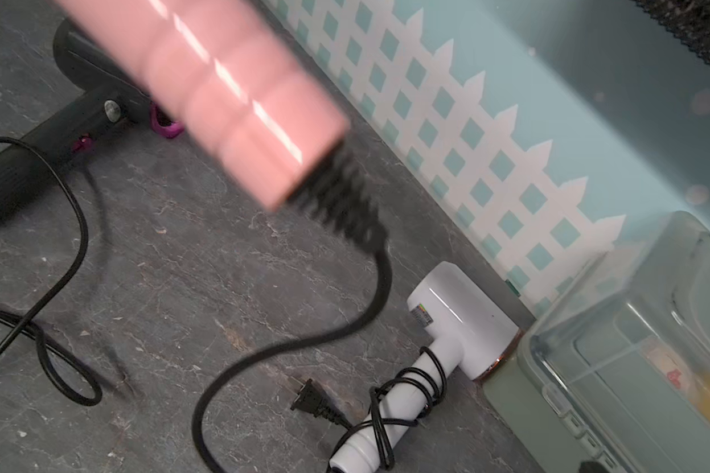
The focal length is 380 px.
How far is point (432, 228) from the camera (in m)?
0.537
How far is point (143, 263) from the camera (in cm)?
36.2
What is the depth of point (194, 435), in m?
0.311
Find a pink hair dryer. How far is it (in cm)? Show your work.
Position in the image: (161, 9)
Opposite edges: (179, 121), (271, 30)
Size in pixels = sqrt((271 - 179)^2 + (121 - 30)^2) = 129 px
True size: about 3.2 cm
Distance = focal length * true size / size in pixels = 380 * 3.2 / 129 = 9.4 cm
